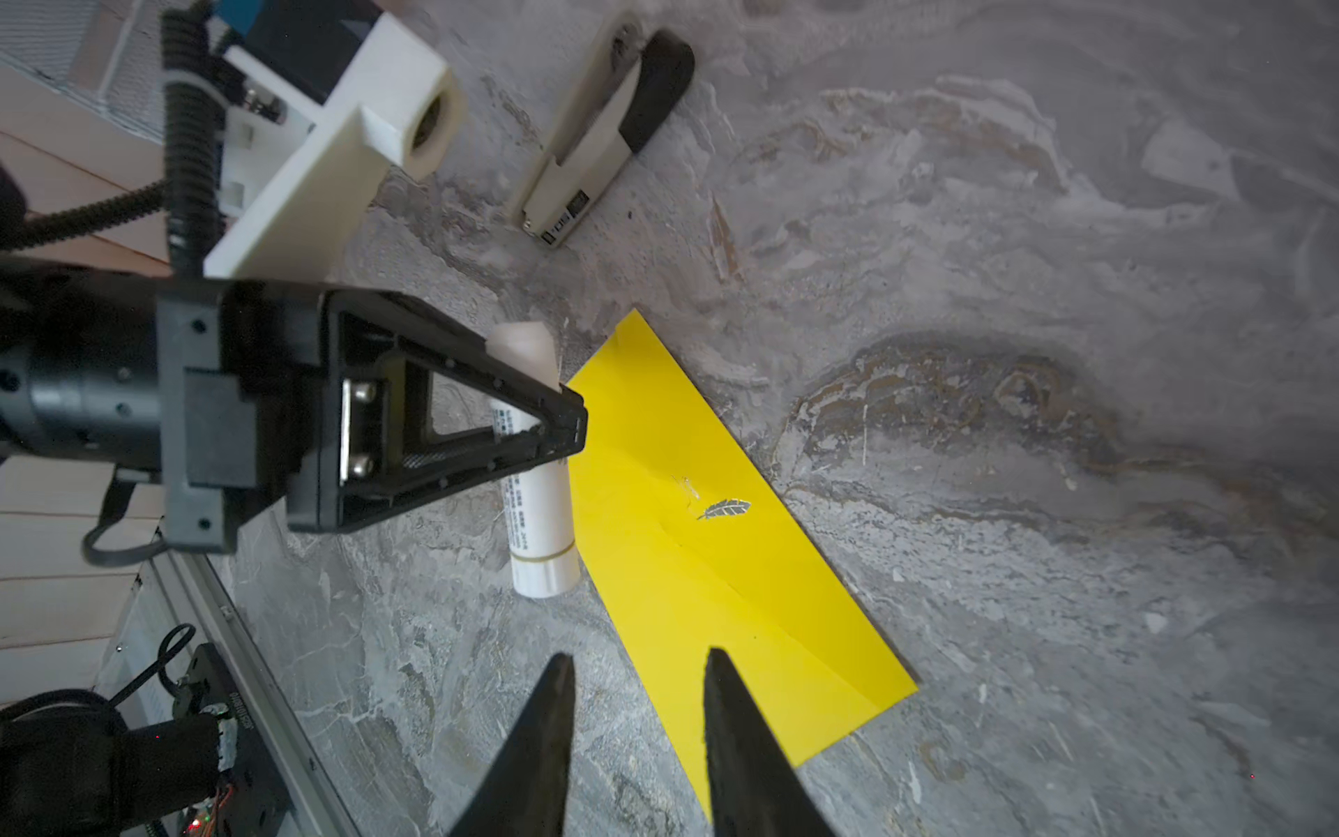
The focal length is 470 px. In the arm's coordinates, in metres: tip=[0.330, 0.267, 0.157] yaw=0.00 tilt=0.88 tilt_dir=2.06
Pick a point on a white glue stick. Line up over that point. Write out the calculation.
White glue stick: at (537, 492)
Where the gripper would land: (784, 606)
Error right in the image ~ -0.058 m
Error up in the image ~ 0.042 m
Image right, in the arm's axes = (cos(yaw), sin(yaw)) = (cos(0.00), sin(0.00)) = (1.000, 0.000)
Image up, in the arm's axes = (-sin(yaw), cos(yaw)) = (0.000, 1.000)
Move = error right * image right + error up * image up = -0.058 * (1.000, 0.000) + 0.042 * (0.000, 1.000) = (-0.058, 0.042) m
Target = tip + move = (0.330, 0.267) + (-0.058, 0.042) = (0.272, 0.309) m
Length of the move = sqrt((-0.058)**2 + 0.042**2) = 0.072 m
Lined up before moving (within 0.02 m)? 0.072 >= 0.02, so no
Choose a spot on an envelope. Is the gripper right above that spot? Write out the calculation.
Envelope: at (708, 570)
Where the gripper would land: (784, 606)
Error right in the image ~ -0.035 m
Error up in the image ~ 0.014 m
Image right, in the arm's axes = (cos(yaw), sin(yaw)) = (cos(0.00), sin(0.00)) = (1.000, 0.000)
Image up, in the arm's axes = (-sin(yaw), cos(yaw)) = (0.000, 1.000)
Move = error right * image right + error up * image up = -0.035 * (1.000, 0.000) + 0.014 * (0.000, 1.000) = (-0.035, 0.014) m
Target = tip + move = (0.330, 0.267) + (-0.035, 0.014) = (0.295, 0.281) m
Length of the move = sqrt((-0.035)**2 + 0.014**2) = 0.038 m
Lined up (within 0.02 m)? 0.038 >= 0.02, so no
